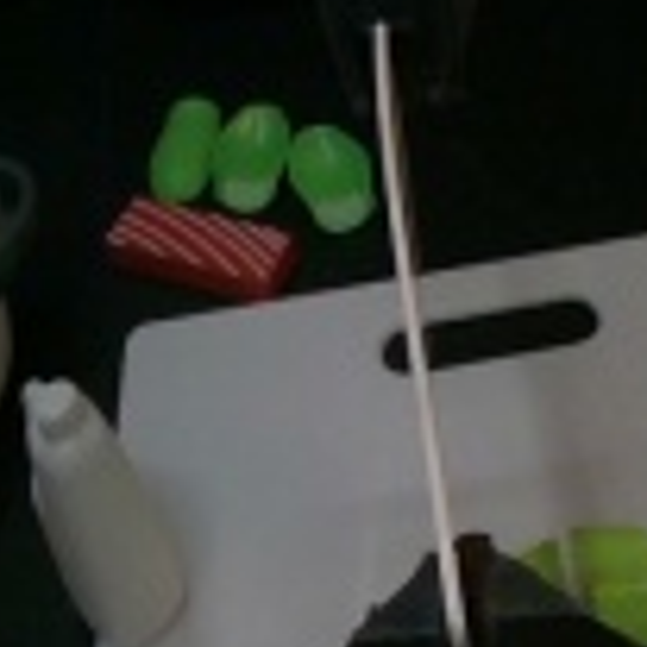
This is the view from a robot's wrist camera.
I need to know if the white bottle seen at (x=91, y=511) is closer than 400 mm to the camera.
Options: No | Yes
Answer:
Yes
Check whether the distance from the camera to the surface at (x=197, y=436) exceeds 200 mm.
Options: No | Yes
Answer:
Yes
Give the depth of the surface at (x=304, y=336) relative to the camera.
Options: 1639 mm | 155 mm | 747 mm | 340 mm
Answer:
340 mm
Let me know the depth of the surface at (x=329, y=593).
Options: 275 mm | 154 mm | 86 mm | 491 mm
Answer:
275 mm
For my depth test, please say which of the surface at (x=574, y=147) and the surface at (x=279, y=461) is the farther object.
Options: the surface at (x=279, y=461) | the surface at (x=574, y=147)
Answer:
the surface at (x=574, y=147)
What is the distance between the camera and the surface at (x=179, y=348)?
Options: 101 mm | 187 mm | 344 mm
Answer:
344 mm
